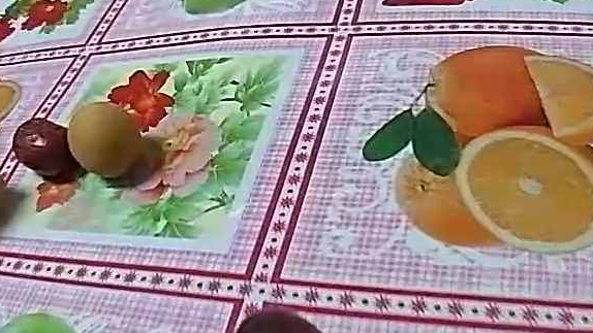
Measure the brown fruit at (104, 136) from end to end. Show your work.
Real span ≈ 2.3 cm
Edges: (83, 165), (124, 111)
Span in pixels = √((124 − 83)² + (165 − 111)²) = 68 px
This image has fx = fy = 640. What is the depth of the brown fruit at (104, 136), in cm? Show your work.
Distance from the camera = focal length × real span ÷ span in pixels = 640 × 2.3 ÷ 68 = 21.6 cm
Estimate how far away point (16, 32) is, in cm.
31.9
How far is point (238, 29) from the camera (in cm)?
25.7
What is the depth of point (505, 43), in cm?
21.0
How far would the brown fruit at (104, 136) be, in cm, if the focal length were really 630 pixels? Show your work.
Distance from the camera = focal length × real span ÷ span in pixels = 630 × 2.3 ÷ 68 = 21.3 cm
